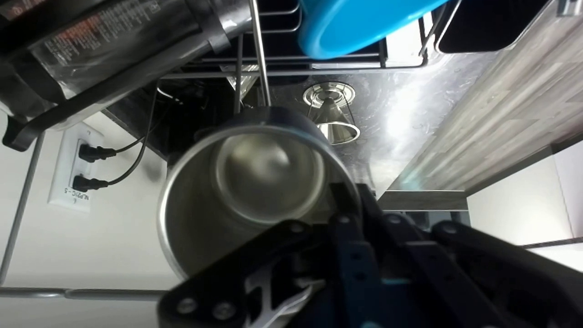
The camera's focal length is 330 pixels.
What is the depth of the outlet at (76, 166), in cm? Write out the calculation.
Actual span: about 11.8 cm
Opposite edges: (67, 208), (86, 125)
Span in pixels = sqrt((86 - 67)^2 + (208 - 125)^2) = 85 px
Distance = focal length * actual span / span in pixels = 330 * 11.8 / 85 = 45.8 cm
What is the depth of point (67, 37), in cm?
20.7
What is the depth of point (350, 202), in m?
0.147
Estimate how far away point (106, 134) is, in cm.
51.5
